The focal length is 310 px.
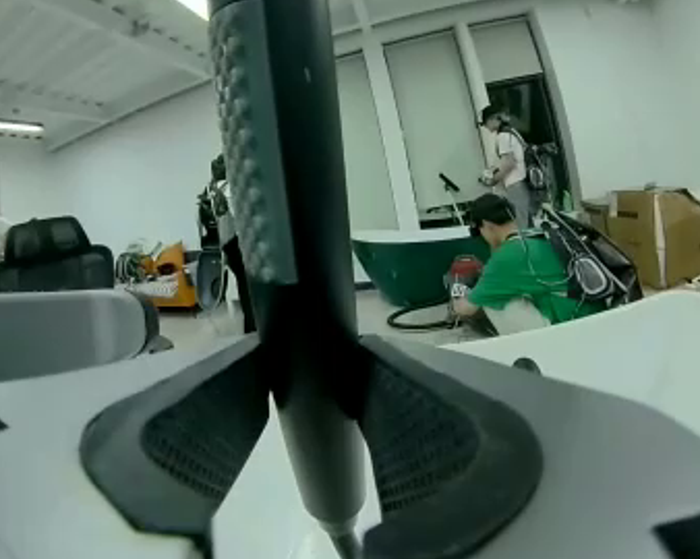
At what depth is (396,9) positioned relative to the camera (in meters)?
2.326

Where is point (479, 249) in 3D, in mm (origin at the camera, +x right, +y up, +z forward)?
(1055, 209, 2503)

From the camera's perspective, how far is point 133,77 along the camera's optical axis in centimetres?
265.5

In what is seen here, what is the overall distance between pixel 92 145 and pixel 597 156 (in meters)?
6.640

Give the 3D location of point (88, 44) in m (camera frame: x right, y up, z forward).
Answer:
(-2.503, 2.049, 1.765)

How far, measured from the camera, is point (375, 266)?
2.742 metres

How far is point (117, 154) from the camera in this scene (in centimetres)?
353.9

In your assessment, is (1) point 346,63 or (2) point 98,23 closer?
(2) point 98,23

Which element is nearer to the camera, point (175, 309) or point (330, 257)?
point (330, 257)

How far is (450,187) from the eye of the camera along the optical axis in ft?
9.927

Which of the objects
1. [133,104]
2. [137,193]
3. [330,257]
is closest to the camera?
[330,257]

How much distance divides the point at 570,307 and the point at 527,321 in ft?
0.640

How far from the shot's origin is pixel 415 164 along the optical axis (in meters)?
3.127

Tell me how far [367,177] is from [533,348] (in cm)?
271.5

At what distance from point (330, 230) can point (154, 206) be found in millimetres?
4536

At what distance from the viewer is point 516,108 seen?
9.096 ft

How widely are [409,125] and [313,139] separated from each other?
3.392 metres

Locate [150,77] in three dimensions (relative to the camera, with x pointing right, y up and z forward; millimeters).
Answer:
(-2465, 2337, 2788)

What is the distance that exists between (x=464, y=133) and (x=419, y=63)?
914 millimetres

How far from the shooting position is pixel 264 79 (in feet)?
0.193

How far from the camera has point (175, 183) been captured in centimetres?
351.0

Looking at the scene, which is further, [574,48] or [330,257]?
[574,48]

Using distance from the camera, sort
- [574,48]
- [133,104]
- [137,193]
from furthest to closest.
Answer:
1. [137,193]
2. [133,104]
3. [574,48]
